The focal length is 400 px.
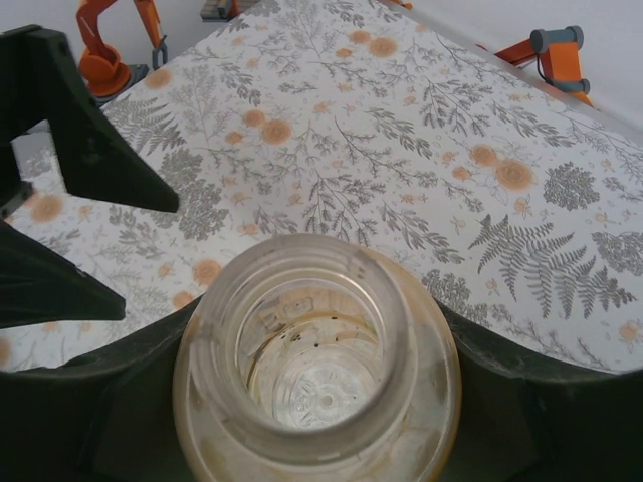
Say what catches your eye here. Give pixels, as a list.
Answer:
- amber bottle (319, 367)

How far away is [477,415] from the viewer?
0.078 m

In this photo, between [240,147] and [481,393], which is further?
[240,147]

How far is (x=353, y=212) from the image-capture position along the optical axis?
1.474ft

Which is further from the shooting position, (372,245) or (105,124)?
(372,245)

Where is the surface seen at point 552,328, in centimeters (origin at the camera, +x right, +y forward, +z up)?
(21.7, 37.2, -8.5)

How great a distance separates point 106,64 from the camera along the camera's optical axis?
23.77 inches

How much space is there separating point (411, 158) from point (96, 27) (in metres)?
0.486

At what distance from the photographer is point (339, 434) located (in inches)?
3.36

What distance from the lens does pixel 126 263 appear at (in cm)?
45.1

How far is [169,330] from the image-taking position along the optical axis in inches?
3.74

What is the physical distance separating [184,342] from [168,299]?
36.2 cm

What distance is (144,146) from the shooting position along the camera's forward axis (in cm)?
52.7

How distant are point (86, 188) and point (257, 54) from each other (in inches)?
15.95

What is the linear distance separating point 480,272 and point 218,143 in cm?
35.6

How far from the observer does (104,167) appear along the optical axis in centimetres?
25.2

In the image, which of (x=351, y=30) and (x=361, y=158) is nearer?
(x=361, y=158)

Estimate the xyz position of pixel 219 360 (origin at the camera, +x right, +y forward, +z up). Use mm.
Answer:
(-26, 97, -30)
